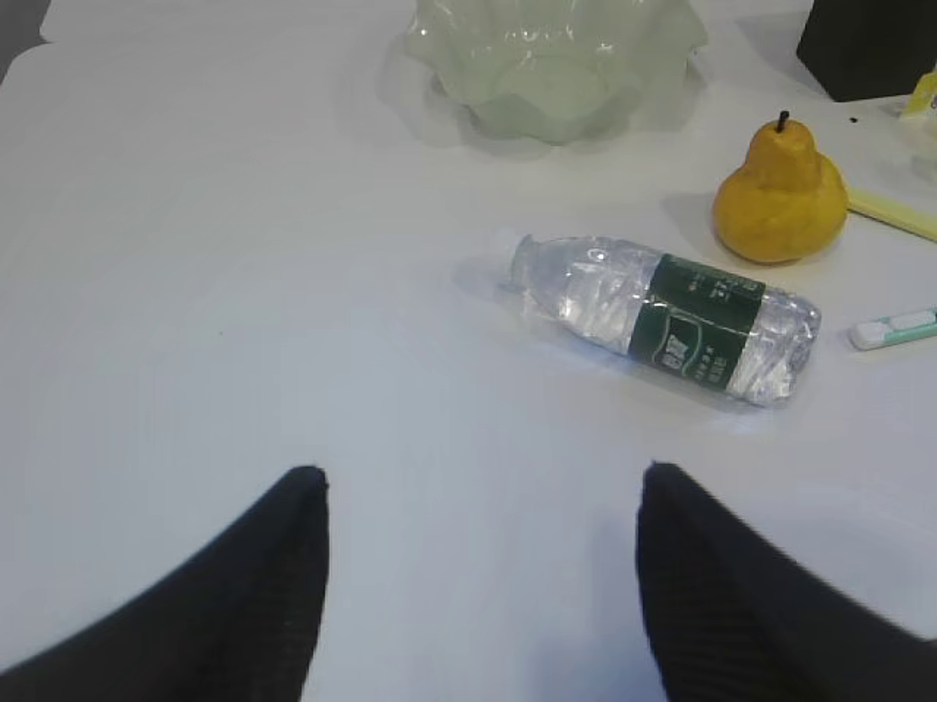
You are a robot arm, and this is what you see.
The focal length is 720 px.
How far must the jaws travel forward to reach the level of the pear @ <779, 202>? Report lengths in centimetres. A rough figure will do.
roughly 32 centimetres

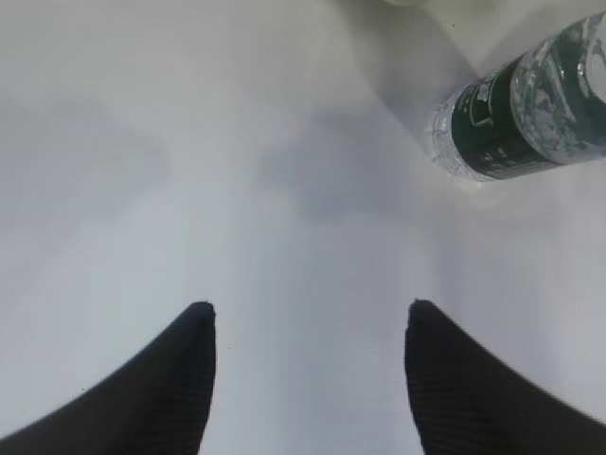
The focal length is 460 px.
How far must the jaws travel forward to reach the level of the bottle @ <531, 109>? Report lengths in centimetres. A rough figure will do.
roughly 9 centimetres

